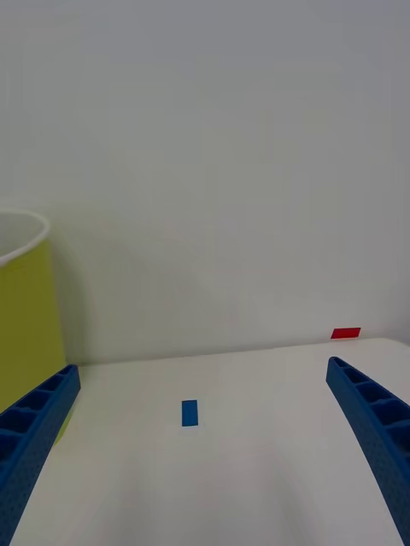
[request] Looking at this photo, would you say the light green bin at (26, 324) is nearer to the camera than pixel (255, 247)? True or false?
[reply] true
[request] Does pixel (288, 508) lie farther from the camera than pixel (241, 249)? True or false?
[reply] false
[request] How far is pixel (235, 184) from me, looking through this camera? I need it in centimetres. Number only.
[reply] 39.5
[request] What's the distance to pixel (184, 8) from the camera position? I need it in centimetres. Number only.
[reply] 32.2
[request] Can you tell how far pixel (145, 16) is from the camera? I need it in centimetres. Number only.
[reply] 32.1
